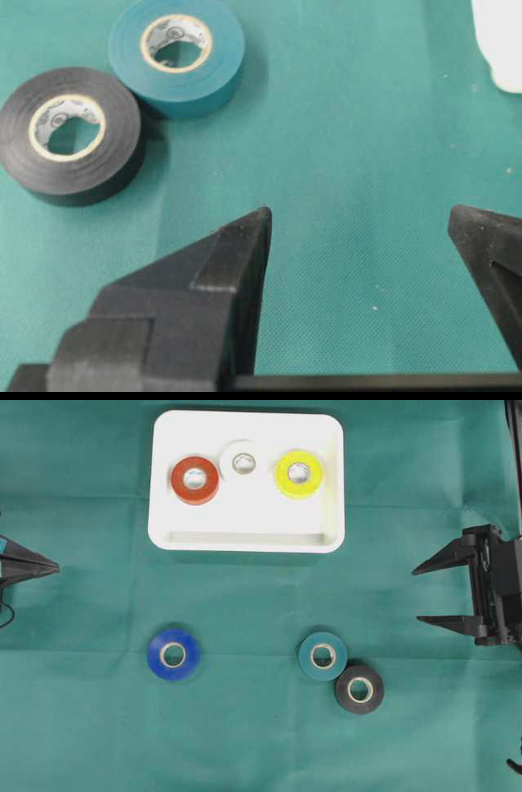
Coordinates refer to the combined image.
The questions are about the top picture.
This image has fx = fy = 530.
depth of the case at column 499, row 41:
25 cm
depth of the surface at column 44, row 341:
24 cm
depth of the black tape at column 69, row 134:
27 cm
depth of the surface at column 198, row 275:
10 cm
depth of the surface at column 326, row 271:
25 cm
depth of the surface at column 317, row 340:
24 cm
